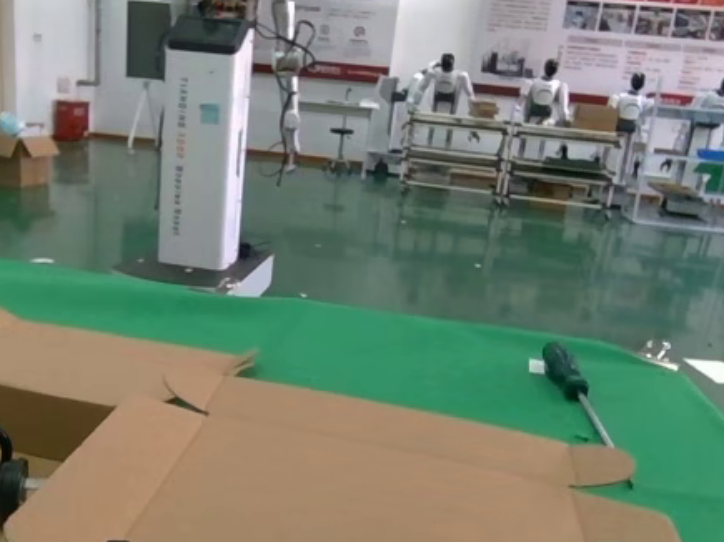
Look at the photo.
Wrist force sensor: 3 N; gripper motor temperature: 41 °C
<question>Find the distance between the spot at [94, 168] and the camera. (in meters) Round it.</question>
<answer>5.6</answer>
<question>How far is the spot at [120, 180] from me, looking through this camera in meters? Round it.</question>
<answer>5.3</answer>
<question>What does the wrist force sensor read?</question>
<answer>The wrist force sensor reads 3 N.</answer>
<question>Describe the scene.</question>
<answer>An open cardboard box sits on a table covered in green cloth, with a screwdriver lying beside it. Behind the table is a large room with a shiny green floor, a tall white robot unit and several humanoid robots standing at workbenches. Posters hang on the far wall.</answer>
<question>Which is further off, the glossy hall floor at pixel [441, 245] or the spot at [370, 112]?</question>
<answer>spot at [370, 112]</answer>
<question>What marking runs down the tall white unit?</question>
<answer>Vertical lettering</answer>
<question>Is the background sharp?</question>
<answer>No, the background looks soft and a little blurry.</answer>
